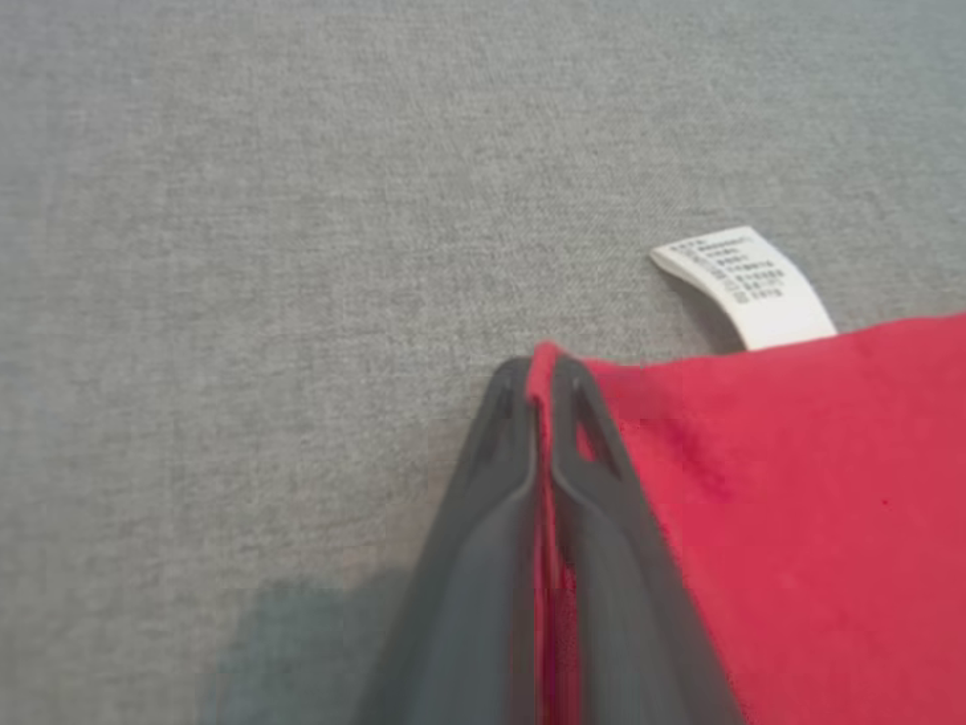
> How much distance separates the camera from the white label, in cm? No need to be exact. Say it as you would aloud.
Thirteen centimetres.
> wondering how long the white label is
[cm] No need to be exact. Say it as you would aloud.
Three centimetres.
